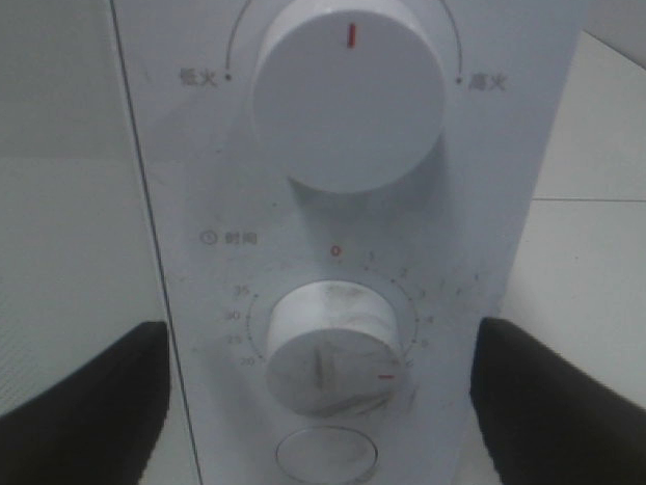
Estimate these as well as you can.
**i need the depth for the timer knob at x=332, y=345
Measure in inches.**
approx. 5.4 in

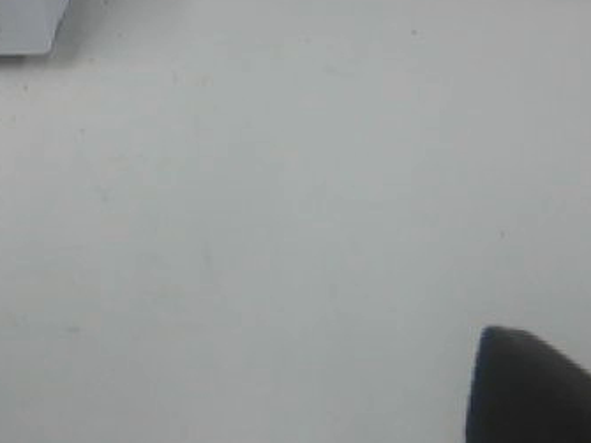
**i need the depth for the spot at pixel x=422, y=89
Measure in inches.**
approx. 21.1 in

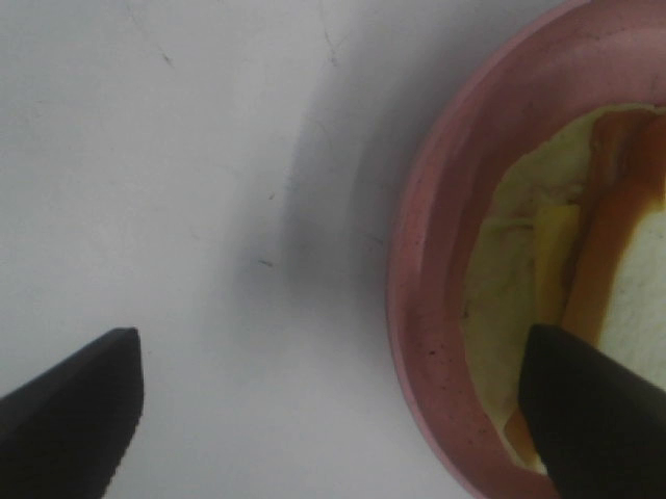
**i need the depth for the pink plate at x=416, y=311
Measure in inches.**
approx. 7.9 in

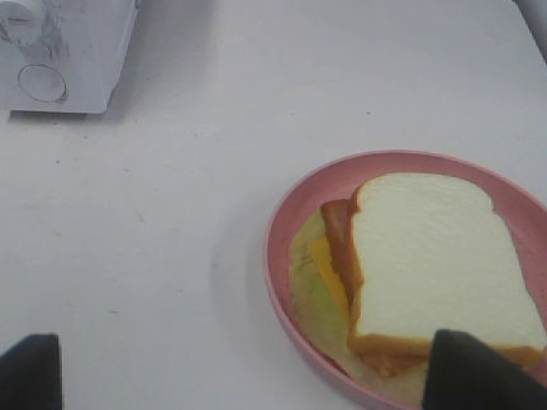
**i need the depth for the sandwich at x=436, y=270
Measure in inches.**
approx. 15.2 in

